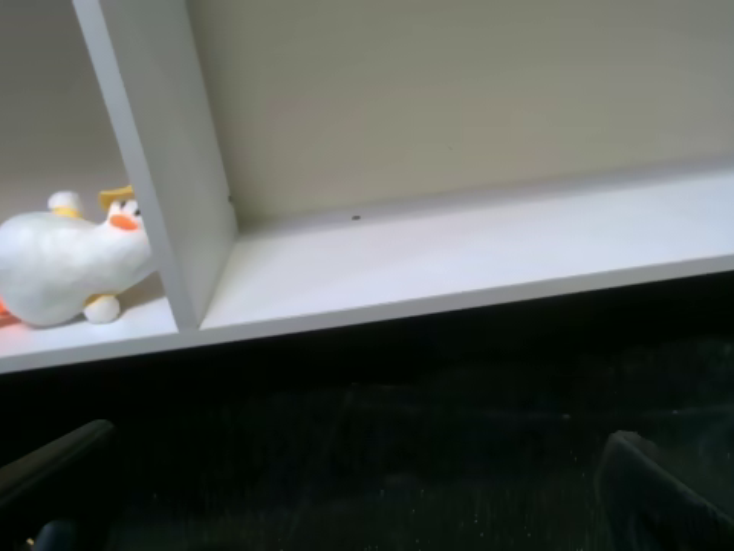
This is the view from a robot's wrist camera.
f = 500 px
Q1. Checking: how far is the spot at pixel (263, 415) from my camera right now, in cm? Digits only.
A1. 37.0

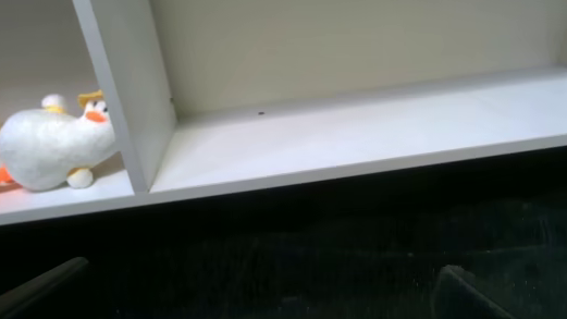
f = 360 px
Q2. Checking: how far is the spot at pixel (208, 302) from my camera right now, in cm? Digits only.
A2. 31.1

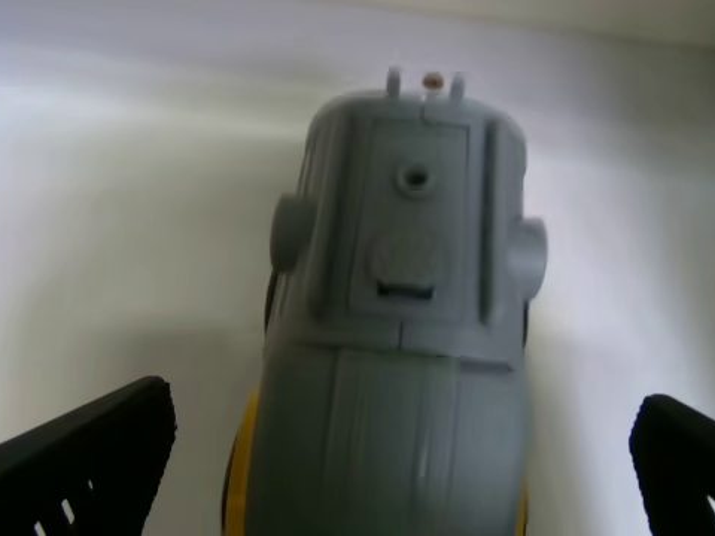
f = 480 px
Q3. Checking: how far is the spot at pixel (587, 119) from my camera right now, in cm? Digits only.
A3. 16.3

